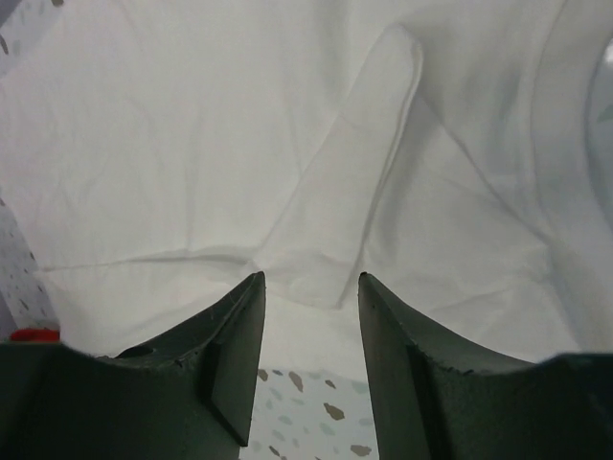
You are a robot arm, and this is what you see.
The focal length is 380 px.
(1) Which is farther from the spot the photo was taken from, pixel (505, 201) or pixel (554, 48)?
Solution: pixel (505, 201)
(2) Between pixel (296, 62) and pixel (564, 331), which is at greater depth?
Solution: pixel (296, 62)
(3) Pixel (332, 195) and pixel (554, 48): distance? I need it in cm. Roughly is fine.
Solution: 14
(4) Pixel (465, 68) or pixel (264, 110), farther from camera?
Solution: pixel (264, 110)
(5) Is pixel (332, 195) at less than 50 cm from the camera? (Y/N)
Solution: Y
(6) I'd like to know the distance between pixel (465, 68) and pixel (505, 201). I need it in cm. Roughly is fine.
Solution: 7
